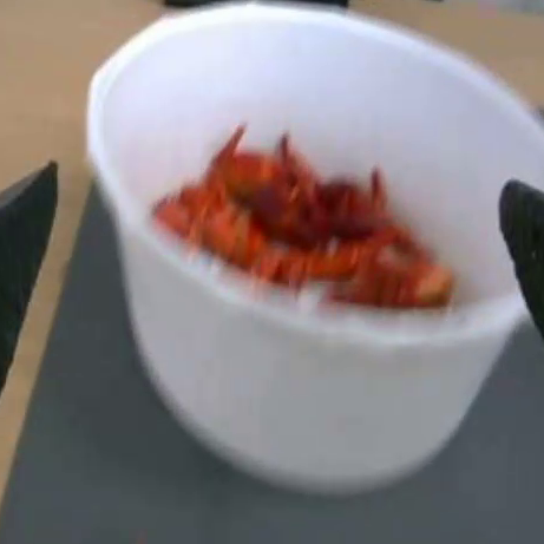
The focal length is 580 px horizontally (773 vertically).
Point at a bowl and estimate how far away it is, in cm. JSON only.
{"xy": [326, 247], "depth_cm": 33.4}
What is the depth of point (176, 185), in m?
0.357
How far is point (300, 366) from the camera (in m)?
0.210
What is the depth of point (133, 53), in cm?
31.3
